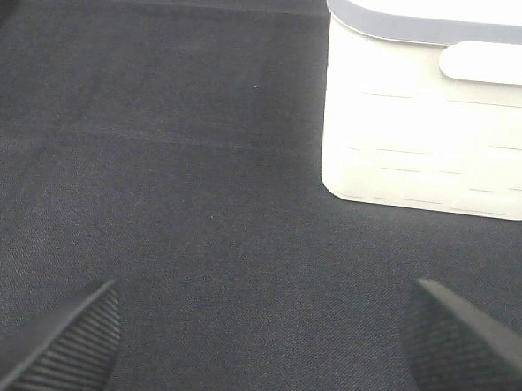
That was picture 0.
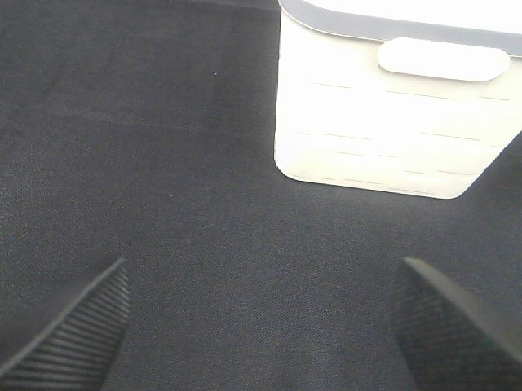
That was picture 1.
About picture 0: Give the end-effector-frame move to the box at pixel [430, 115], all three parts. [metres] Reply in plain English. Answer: 0.133 m to the right, 0.009 m up and 0.234 m forward, relative to the hand.
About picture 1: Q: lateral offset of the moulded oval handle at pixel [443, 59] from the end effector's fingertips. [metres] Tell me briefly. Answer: Should be 0.133 m to the right.
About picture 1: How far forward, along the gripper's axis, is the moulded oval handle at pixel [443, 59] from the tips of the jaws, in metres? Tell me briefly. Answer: Approximately 0.200 m.
